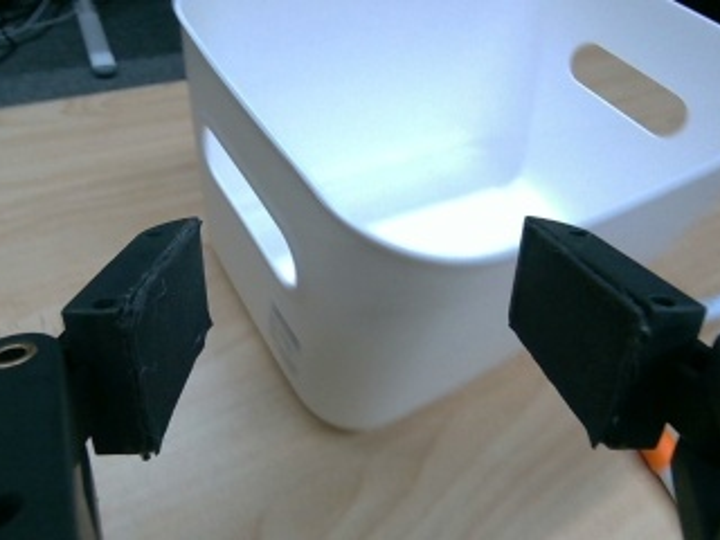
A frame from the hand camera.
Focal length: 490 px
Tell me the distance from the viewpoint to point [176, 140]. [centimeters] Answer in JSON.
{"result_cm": 35.3}
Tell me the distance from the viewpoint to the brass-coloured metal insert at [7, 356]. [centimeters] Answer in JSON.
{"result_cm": 6.7}
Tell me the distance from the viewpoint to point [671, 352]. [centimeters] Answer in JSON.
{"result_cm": 7.5}
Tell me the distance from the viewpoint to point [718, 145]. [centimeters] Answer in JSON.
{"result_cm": 28.6}
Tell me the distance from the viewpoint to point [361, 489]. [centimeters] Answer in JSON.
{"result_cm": 22.7}
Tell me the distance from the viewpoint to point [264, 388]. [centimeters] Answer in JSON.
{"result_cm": 24.9}
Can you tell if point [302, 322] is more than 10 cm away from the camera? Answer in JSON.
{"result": true}
